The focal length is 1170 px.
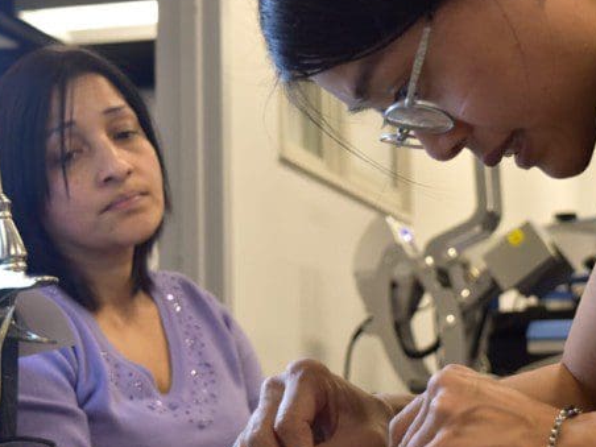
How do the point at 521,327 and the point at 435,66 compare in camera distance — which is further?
the point at 521,327

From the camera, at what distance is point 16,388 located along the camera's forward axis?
4.14 feet

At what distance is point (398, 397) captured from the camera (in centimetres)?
111

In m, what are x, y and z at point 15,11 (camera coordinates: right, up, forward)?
(-1.37, 1.03, 5.74)

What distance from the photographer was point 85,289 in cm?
172

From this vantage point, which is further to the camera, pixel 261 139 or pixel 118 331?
pixel 261 139

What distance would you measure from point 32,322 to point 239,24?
140 cm

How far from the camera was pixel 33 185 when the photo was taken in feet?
5.51

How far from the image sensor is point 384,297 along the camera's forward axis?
3.09 m

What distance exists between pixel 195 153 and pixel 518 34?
1.60 metres

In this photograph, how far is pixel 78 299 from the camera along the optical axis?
5.58 feet

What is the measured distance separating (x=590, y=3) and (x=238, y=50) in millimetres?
1711

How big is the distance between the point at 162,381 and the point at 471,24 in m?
0.93

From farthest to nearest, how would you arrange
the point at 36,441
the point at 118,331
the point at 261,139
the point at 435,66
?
the point at 261,139, the point at 118,331, the point at 36,441, the point at 435,66

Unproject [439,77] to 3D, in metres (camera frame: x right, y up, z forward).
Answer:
(0.11, 0.12, 0.92)

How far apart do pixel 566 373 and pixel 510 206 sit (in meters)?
4.23

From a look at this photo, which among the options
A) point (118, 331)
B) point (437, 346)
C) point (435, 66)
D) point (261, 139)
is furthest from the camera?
point (437, 346)

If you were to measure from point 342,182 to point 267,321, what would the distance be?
64cm

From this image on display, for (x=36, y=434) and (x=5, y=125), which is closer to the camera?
(x=36, y=434)

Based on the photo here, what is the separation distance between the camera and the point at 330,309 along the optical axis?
317 cm

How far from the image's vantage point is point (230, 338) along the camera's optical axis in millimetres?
1857

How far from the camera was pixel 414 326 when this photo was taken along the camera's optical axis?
397 centimetres

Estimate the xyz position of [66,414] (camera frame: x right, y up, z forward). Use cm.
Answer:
(-28, -23, 144)
